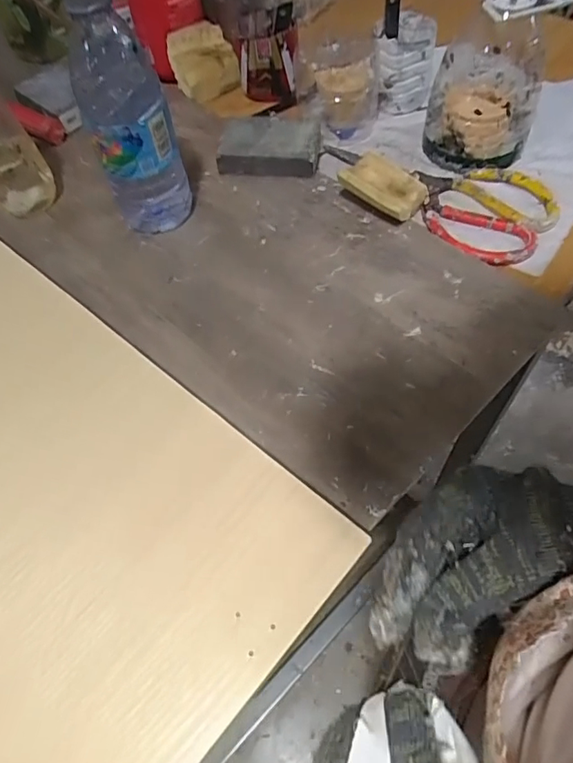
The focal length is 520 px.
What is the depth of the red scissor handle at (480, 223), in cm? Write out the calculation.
Edges: (422, 215), (535, 250)
Actual size ~ 10.8 cm
Size in the image = sqrt((535 - 422)**2 + (250 - 215)**2) = 118 px
Depth = focal length * actual size / size in the image = 520 * 10.8 / 118 = 47.6 cm
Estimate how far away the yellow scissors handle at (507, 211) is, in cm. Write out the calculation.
Edges: (456, 179), (557, 222)
Actual size ~ 10.4 cm
Size in the image = sqrt((557 - 456)**2 + (222 - 179)**2) = 110 px
Depth = focal length * actual size / size in the image = 520 * 10.4 / 110 = 49.2 cm
